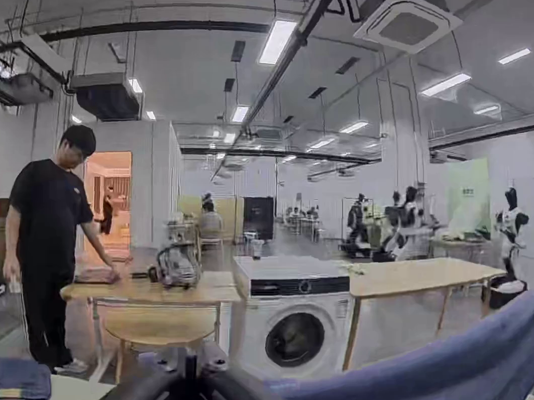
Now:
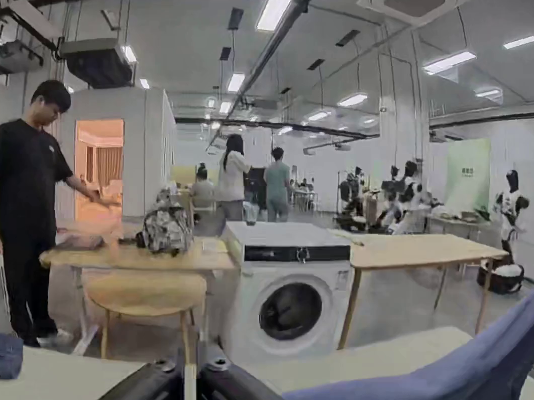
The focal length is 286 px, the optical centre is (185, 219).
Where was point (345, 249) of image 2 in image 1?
[345, 279]
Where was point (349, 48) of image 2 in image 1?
[349, 76]
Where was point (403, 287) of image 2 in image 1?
[406, 312]
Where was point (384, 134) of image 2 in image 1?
[386, 159]
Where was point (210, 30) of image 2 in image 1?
[214, 62]
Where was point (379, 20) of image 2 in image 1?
[377, 47]
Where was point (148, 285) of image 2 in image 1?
[160, 316]
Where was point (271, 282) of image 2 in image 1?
[276, 313]
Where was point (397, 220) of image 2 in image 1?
[399, 245]
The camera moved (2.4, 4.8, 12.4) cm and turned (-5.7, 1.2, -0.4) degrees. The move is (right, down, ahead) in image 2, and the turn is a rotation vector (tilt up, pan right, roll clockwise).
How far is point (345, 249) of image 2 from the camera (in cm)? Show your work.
Same point in image 1: (345, 279)
Lens distortion: too large to triangulate
Depth by eye ~ 130.0 cm
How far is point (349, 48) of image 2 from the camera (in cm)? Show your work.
Same point in image 1: (349, 76)
Lens distortion: too large to triangulate
Depth by eye ~ 669.6 cm
